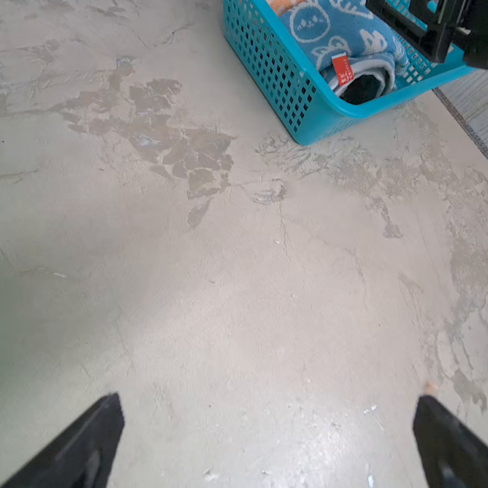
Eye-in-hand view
In which horizontal direction in the image must the orange tag seen at column 340, row 60 be moved to line up with the gripper?
Answer:
Left
Should the robot move its gripper left or right to line up with the blue basket seen at column 315, row 114?
Answer:
Right
